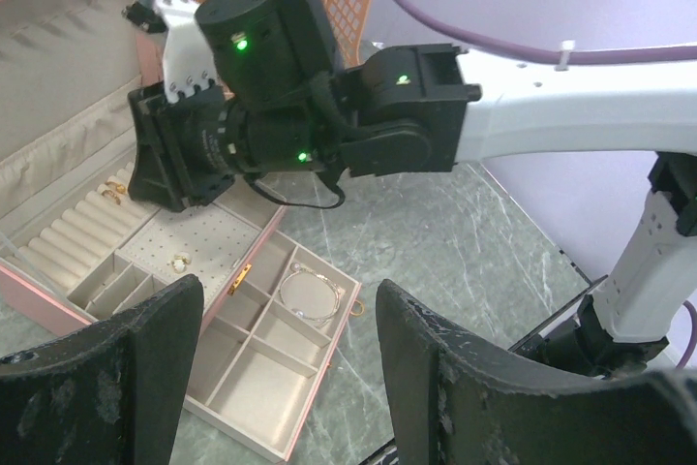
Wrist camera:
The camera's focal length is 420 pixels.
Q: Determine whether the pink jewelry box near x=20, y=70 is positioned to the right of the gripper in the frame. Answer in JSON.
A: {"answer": false}
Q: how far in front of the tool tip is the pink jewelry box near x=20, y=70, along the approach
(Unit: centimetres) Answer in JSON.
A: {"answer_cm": 20.9}
